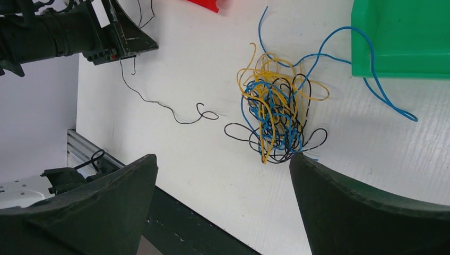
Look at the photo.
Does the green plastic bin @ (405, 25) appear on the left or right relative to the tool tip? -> right
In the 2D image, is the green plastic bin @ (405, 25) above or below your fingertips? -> above
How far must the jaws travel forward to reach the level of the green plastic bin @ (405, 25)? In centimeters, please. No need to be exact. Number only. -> 13
